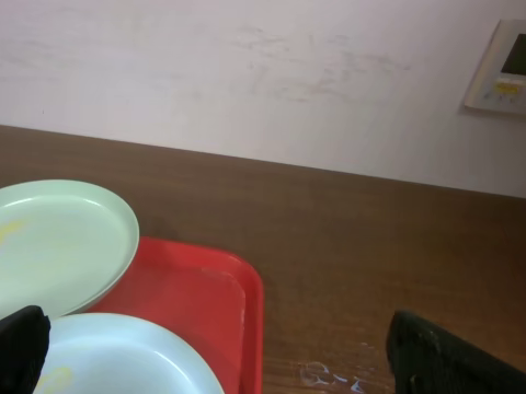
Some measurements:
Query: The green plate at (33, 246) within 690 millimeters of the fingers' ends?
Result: Yes
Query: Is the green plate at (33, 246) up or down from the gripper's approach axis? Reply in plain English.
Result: For pointing at the green plate at (33, 246), the required vertical shift in the gripper's frame is down.
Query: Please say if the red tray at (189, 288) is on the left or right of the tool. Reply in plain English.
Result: The red tray lies to the gripper's left.
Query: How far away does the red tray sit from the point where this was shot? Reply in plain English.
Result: The red tray appears at a camera distance of 335 millimeters.
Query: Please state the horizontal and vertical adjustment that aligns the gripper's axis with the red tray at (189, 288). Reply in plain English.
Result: The in-plane displacement from the gripper axis to the red tray at (189, 288) amounts to 27 millimeters left and 148 millimeters down.
